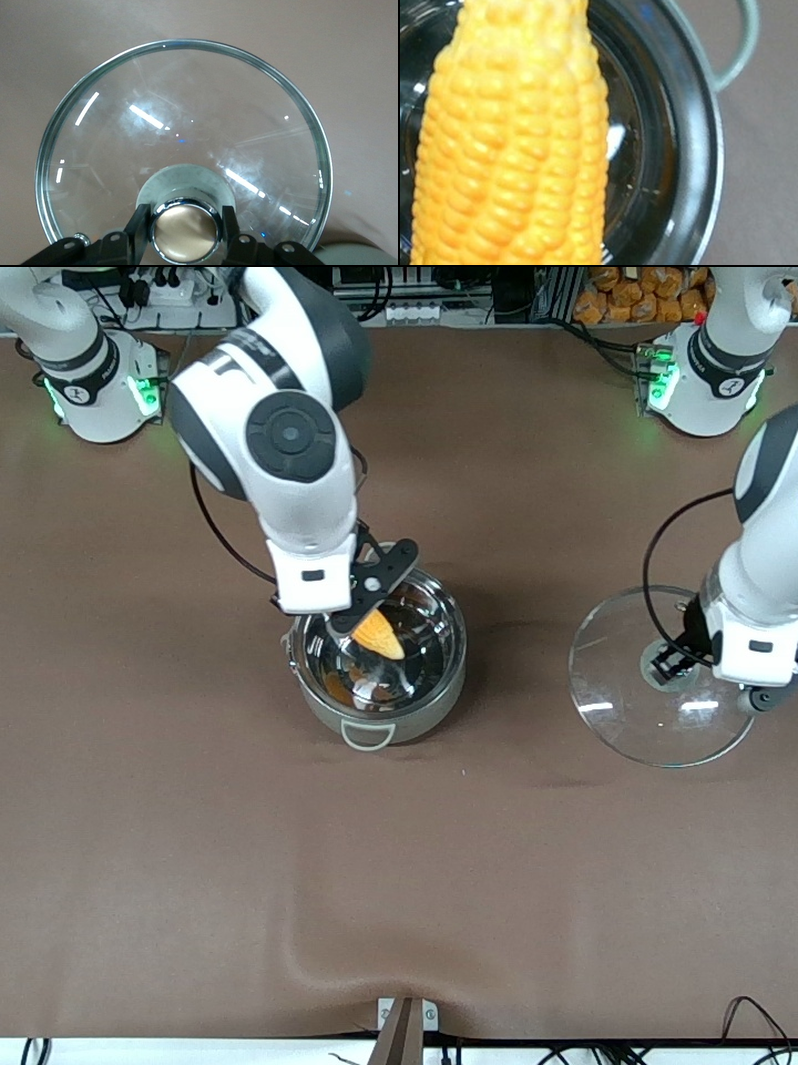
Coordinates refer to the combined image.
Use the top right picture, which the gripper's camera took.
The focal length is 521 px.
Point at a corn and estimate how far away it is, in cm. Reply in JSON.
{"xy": [509, 224], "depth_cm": 10.4}
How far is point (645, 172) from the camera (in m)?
0.303
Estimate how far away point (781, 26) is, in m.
0.354
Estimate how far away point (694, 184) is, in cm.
25.3
